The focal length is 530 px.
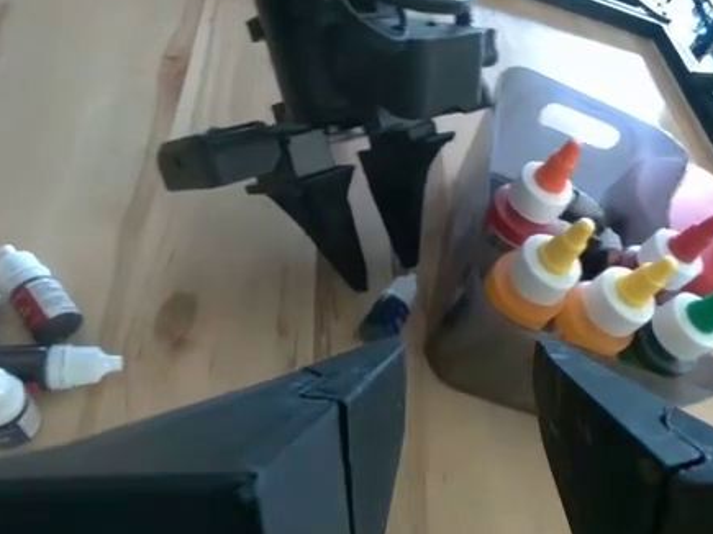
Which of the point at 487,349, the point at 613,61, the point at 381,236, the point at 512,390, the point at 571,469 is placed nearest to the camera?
the point at 571,469

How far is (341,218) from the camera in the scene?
26.9cm

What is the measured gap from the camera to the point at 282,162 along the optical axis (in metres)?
0.242

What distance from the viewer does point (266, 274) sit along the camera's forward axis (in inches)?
11.37

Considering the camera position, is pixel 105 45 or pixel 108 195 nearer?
pixel 108 195

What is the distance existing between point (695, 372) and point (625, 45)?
1.643 ft

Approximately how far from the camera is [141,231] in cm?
28.4

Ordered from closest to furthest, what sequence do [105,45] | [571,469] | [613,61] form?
[571,469] < [105,45] < [613,61]

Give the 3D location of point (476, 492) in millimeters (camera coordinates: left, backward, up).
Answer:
(-58, -249, -108)

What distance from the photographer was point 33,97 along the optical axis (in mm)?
315

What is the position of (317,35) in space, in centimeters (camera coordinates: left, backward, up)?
(1.7, -23.9, 10.2)

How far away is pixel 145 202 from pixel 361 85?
5.27 inches

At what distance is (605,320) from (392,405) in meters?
0.151

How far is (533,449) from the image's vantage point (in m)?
0.269

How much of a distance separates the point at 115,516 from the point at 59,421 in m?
0.217

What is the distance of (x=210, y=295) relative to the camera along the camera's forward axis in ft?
0.900

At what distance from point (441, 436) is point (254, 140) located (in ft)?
0.537

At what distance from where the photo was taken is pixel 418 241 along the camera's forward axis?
0.309 meters

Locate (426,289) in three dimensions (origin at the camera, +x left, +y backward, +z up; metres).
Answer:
(-0.042, -0.311, -0.013)

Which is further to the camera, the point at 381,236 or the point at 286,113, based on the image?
the point at 381,236

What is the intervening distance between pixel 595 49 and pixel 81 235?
1.736 ft

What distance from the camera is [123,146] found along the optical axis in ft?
1.025

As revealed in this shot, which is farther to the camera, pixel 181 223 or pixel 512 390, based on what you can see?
pixel 181 223
